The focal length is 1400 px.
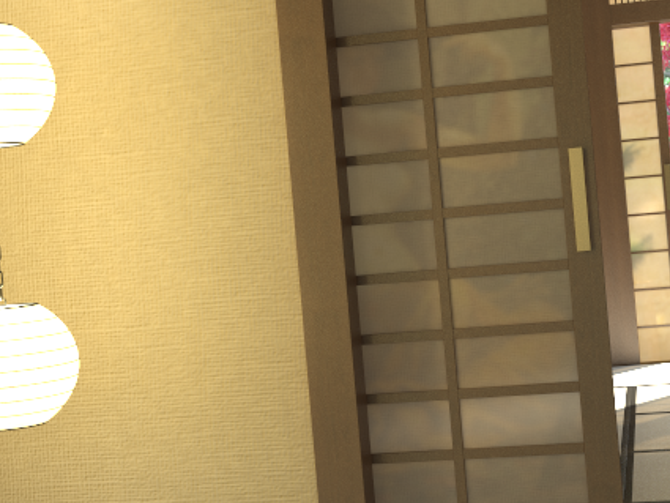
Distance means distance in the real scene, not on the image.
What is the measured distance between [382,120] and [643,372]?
16.2 ft

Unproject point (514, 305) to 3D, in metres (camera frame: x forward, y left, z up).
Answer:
(4.13, -0.53, -0.16)

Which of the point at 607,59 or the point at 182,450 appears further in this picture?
the point at 607,59

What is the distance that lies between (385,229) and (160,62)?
0.84 metres

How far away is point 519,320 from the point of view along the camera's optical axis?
4127mm

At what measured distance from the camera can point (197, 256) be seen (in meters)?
4.20

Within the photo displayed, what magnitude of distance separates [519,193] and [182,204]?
3.30 ft

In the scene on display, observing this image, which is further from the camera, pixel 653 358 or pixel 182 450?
pixel 653 358

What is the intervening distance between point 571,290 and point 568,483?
57 centimetres

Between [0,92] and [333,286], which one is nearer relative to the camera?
[0,92]

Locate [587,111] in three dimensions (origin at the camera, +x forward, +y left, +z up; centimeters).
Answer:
(405, -74, 41)

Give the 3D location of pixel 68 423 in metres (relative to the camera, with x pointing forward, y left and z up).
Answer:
(4.32, 0.81, -0.52)

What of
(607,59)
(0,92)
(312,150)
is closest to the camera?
(0,92)

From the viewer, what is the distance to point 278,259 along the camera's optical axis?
4.14m

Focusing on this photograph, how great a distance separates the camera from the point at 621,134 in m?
9.25

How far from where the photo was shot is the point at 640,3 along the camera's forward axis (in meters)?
8.99

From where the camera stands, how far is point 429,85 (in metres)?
4.15

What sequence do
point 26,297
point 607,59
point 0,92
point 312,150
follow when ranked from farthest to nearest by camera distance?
1. point 607,59
2. point 26,297
3. point 312,150
4. point 0,92

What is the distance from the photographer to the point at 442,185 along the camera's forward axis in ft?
13.6

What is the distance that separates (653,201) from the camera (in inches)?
363

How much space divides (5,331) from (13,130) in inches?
19.7

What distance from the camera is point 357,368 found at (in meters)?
4.10

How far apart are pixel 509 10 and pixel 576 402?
3.85 ft
